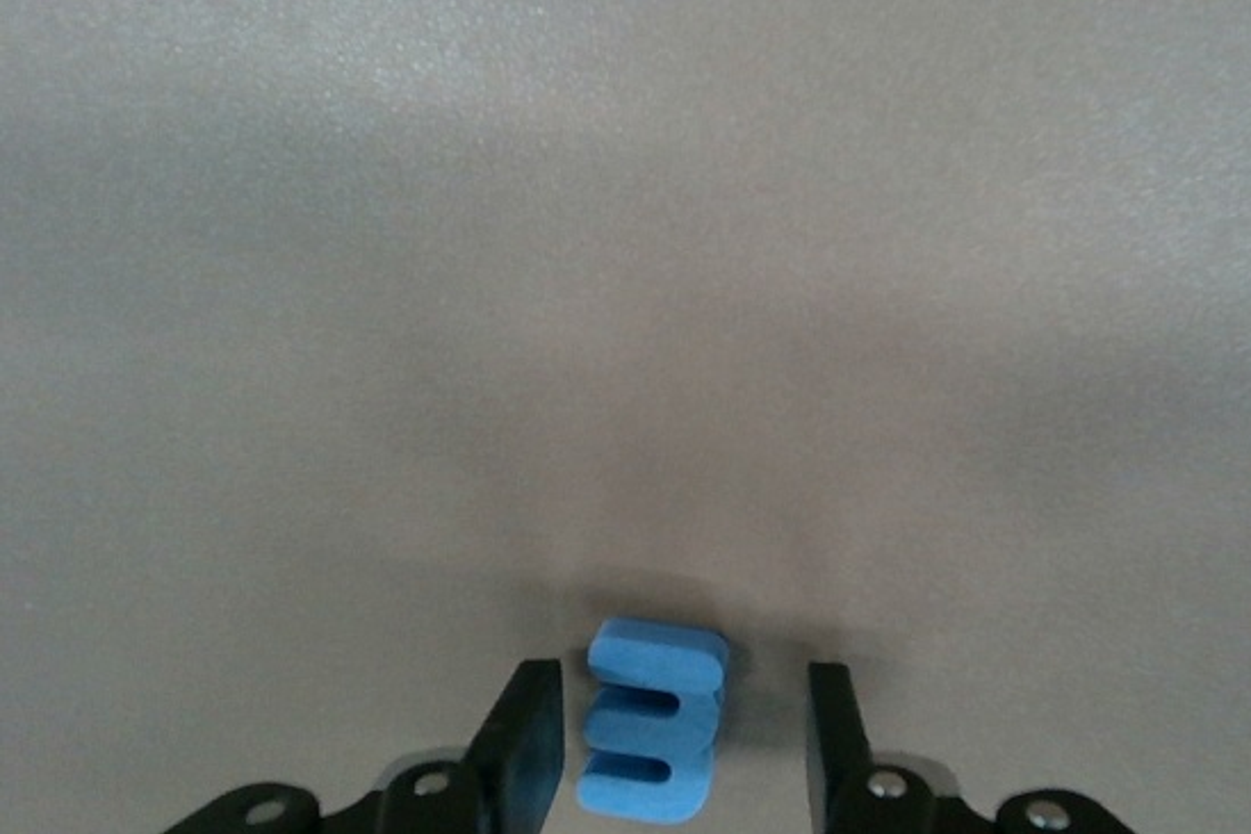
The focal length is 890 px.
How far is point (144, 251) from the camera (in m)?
0.15
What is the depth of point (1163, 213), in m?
0.14
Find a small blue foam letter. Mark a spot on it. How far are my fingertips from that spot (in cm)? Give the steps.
Where the fingertips would meet: at (681, 742), depth ≈ 16.4 cm
Small blue foam letter: at (650, 718), depth ≈ 15.4 cm
Forward = object depth − fingertip depth = 15.4 − 16.4 = -1.0 cm
Right of the fingertips ≈ -0.5 cm
Down from the fingertips ≈ -0.8 cm
Total distance = √(forward² + right² + down²) = √((-1.0)² + (-0.5)² + (-0.8)²) = 1.4 cm
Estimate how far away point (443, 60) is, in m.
0.14
